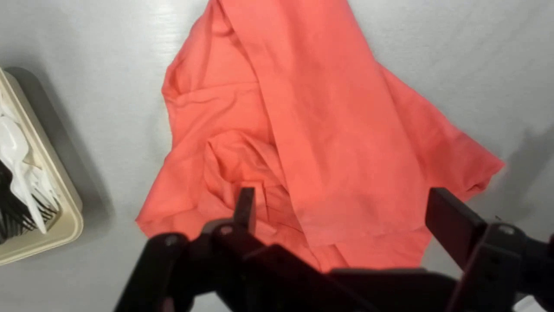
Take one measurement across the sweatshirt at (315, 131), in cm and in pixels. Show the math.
Physical span ~ 38.5 cm
Edges: (165, 103), (502, 167)
Apparent span = sqrt((502 - 165)**2 + (167 - 103)**2) = 343 px
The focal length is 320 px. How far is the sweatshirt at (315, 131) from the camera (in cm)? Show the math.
Depth = focal length * physical span / apparent span = 320 * 38.5 / 343 = 35.9 cm
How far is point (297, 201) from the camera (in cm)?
34.3
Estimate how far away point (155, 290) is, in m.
0.086
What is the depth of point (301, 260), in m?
0.093
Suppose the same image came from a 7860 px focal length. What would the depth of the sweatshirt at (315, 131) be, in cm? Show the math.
Depth = focal length * physical span / apparent span = 7860 * 38.5 / 343 = 882.2 cm
